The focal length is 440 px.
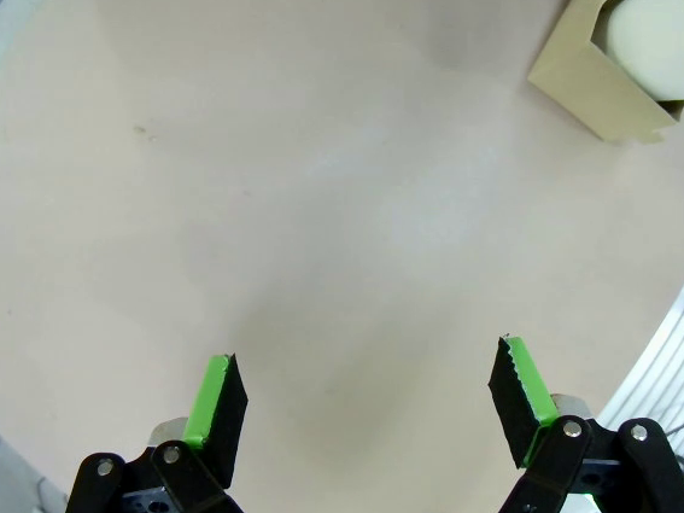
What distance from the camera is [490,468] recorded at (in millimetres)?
321

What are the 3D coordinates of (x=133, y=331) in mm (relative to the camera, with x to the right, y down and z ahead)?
(-156, 56, 300)

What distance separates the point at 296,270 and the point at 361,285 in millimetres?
46

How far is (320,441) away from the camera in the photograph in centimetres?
31.3

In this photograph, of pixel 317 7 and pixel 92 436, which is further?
pixel 92 436

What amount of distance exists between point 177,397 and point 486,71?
0.333m

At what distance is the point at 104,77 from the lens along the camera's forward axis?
11.00 inches

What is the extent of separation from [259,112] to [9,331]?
28.4 centimetres

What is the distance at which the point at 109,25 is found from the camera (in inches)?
10.83

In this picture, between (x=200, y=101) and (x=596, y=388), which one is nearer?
(x=200, y=101)

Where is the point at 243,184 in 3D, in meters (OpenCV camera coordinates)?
(-0.067, -0.049, 0.291)

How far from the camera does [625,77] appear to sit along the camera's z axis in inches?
7.96

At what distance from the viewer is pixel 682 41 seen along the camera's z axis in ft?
0.492

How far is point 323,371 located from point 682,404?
558 millimetres

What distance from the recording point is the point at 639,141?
0.969ft

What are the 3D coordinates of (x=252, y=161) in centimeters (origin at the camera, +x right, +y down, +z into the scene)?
(-6.1, -6.5, 29.0)

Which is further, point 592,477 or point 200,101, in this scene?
point 200,101

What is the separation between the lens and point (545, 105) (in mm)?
290

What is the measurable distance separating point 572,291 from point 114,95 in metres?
0.379

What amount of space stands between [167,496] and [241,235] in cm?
22.3

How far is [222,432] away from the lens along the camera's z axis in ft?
0.357
